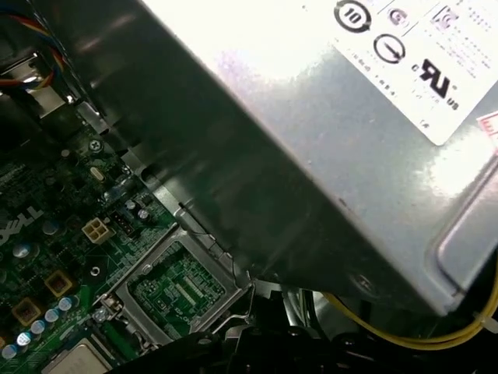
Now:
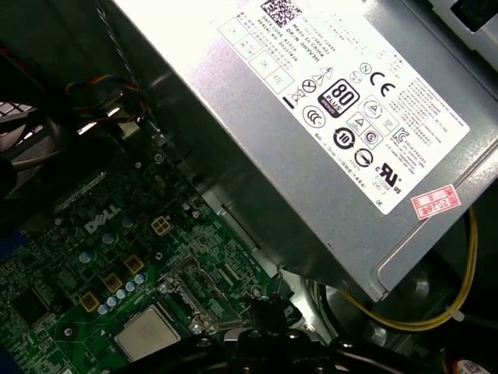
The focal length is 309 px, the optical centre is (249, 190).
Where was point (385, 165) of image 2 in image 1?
[427, 63]
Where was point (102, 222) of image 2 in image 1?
[16, 230]
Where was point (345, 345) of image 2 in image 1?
on the gripper
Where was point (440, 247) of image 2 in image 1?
hidden
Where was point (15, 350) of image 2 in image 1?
out of view
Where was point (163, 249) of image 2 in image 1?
[100, 262]
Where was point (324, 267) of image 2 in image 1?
[324, 259]
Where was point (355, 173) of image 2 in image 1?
[377, 73]
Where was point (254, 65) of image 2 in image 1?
out of view
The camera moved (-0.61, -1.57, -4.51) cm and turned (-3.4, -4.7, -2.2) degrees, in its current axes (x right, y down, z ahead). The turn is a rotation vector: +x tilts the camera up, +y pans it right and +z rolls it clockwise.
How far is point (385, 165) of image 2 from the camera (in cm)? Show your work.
In image 1: (427, 63)
Lens distortion: small
Without the rotation = (427, 63) rotated by (3.4, 4.7, 2.2) degrees = (474, 41)
Shift in y = 41 - 165 = -124 px
Pixels from centre = 41 - 190 = -149 px
Depth = (focal length * move down - pixels from centre * move ahead) / shift = (309 * (-1.57) - (-149) * (-4.51)) / (-124) = (-485.13 - 671.99) / (-124) = -1157.12 / (-124) = 9.3 cm
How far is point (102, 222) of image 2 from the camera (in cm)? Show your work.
In image 1: (16, 230)
Lens distortion: small
Without the rotation = (16, 230) rotated by (3.4, 4.7, 2.2) degrees = (54, 202)
Shift in x = 54 - 102 = -48 px
Pixels from centre = 54 - 249 = -195 px
Depth = (focal length * move right - pixels from centre * move ahead) / shift = (309 * (-0.61) - (-195) * (-4.51)) / (-48) = (-188.49 - 879.45) / (-48) = -1067.94 / (-48) = 22.2 cm
